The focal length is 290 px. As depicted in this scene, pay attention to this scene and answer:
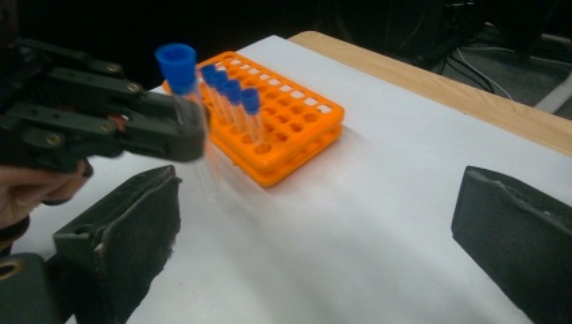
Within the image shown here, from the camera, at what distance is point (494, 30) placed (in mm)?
1758

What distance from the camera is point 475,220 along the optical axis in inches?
3.15

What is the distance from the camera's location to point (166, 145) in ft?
0.504

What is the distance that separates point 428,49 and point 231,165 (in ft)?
4.906

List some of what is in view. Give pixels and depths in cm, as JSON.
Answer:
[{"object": "rack", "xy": [297, 128], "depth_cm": 31.9}]

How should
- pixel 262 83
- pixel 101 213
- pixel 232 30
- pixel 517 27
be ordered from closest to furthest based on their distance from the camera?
pixel 101 213, pixel 262 83, pixel 232 30, pixel 517 27

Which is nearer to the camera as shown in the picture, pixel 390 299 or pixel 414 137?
pixel 390 299

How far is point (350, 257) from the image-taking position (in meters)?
0.257

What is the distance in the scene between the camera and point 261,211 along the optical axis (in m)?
0.301

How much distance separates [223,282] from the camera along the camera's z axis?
0.254 metres

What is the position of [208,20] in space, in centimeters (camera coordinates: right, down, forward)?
(-28.8, -53.2, 109.6)

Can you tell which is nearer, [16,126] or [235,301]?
[16,126]

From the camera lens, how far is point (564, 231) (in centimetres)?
5.8

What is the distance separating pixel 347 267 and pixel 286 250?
56 millimetres

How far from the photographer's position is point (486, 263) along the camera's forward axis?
78 mm

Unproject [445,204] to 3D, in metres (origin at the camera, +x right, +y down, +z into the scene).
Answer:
(0.156, 0.041, 0.283)

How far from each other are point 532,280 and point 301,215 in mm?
232

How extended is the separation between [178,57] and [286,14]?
4.612ft
